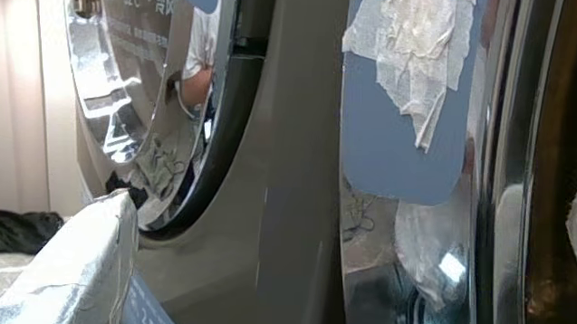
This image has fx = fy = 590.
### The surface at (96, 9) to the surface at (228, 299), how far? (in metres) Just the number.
0.387

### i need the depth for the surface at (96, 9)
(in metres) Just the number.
0.642

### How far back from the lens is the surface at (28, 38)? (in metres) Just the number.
1.228

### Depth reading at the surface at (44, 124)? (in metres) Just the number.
1.284

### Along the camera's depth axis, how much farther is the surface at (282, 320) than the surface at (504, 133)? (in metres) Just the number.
0.177

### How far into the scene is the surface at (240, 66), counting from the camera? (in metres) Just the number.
0.358

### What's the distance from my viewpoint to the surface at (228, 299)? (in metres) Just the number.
0.394

